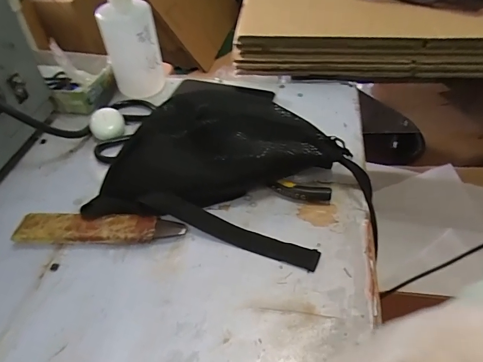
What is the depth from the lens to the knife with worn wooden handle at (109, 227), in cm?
41.2
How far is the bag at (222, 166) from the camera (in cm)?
42.4
